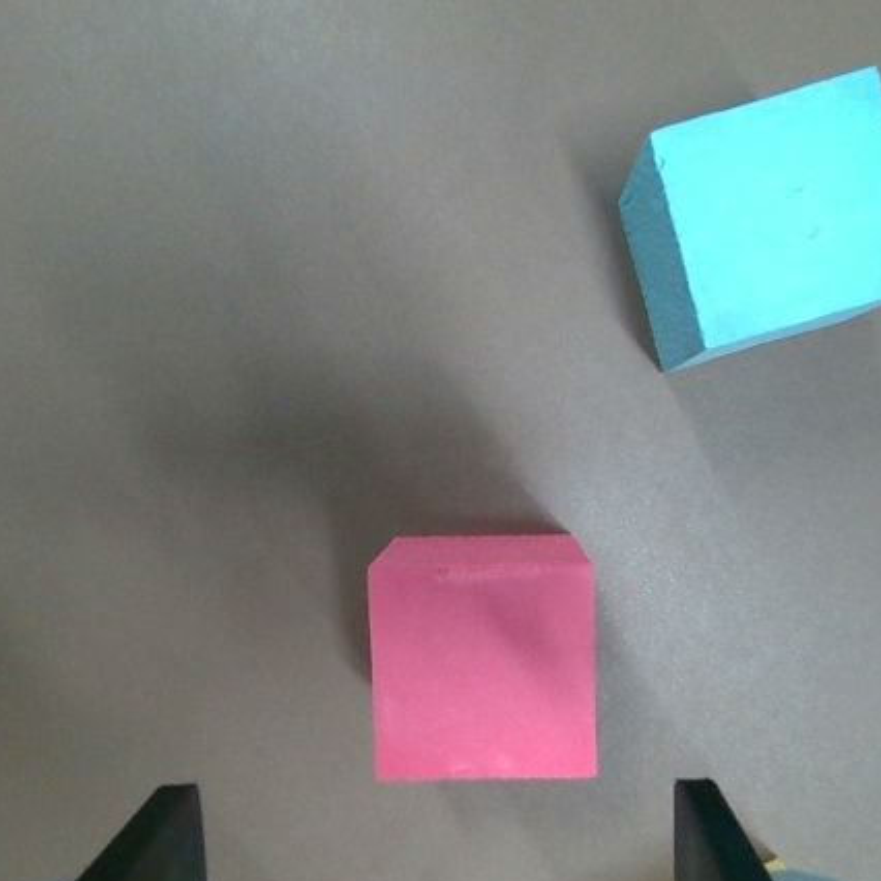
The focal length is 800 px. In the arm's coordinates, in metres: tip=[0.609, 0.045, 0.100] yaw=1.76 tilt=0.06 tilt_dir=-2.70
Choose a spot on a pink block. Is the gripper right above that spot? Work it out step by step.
Pink block: pixel (480, 621)
Spot straight below the gripper: (452, 716)
Offset right in the picture ≈ 0.008 m
Offset up in the picture ≈ 0.025 m
Picture right, in the arm's axes = (cos(yaw), sin(yaw)) = (cos(1.76), sin(1.76)) = (-0.188, 0.982)
Picture up, in the arm's axes = (-sin(yaw), cos(yaw)) = (-0.982, -0.188)
Move = offset right × picture right + offset up × picture up = 0.008 × (-0.188, 0.982) + 0.025 × (-0.982, -0.188) = (-0.026, 0.003) m
Goal = tip + move = (0.609, 0.045) + (-0.026, 0.003) = (0.583, 0.048) m
Length of the move = √((-0.026)² + 0.003²) = 0.026 m
Lined up (within 0.02 m)? 0.026 ≥ 0.02, so no
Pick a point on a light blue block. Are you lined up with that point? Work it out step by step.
Light blue block: pixel (766, 207)
Spot straight below the gripper: (452, 716)
Offset right in the picture ≈ 0.083 m
Offset up in the picture ≈ 0.132 m
Picture right, in the arm's axes = (cos(yaw), sin(yaw)) = (cos(1.76), sin(1.76)) = (-0.188, 0.982)
Picture up, in the arm's axes = (-sin(yaw), cos(yaw)) = (-0.982, -0.188)
Move = offset right × picture right + offset up × picture up = 0.083 × (-0.188, 0.982) + 0.132 × (-0.982, -0.188) = (-0.145, 0.057) m
Goal = tip + move = (0.609, 0.045) + (-0.145, 0.057) = (0.464, 0.102) m
Length of the move = √((-0.145)² + 0.057²) = 0.156 m
Lined up (within 0.02 m)? 0.156 ≥ 0.02, so no
